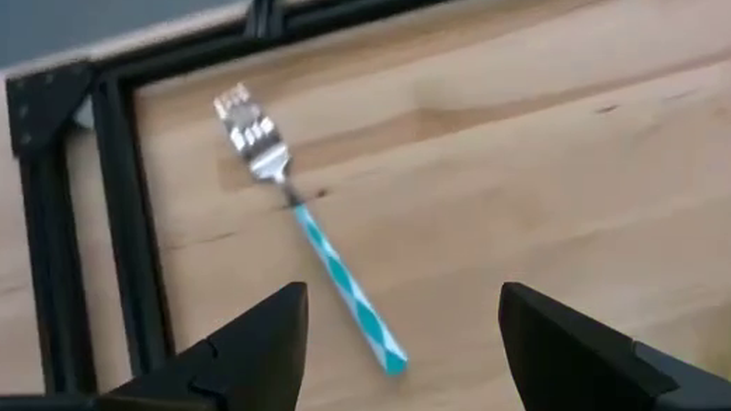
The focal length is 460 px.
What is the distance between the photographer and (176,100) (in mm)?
336

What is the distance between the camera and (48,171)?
0.318m

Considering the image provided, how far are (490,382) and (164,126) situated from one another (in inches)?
11.17

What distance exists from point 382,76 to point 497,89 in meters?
0.082

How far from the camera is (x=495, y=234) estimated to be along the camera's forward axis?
299 millimetres

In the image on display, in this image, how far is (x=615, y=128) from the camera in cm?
31.1

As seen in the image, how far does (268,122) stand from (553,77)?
0.671 ft

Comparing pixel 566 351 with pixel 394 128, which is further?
pixel 394 128

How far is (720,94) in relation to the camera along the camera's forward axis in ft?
1.023

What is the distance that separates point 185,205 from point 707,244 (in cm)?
34.9

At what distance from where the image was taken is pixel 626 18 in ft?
1.081

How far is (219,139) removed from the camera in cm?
32.7

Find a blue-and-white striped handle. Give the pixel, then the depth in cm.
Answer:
(327, 257), 29.9 cm

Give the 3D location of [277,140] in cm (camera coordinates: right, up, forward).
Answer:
(-6.2, 4.5, 32.4)

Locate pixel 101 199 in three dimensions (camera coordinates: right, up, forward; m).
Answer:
(-0.184, 0.004, 0.318)

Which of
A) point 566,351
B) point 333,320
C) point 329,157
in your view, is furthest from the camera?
point 329,157

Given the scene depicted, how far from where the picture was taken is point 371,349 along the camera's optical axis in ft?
0.940

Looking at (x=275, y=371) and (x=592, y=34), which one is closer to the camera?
(x=275, y=371)
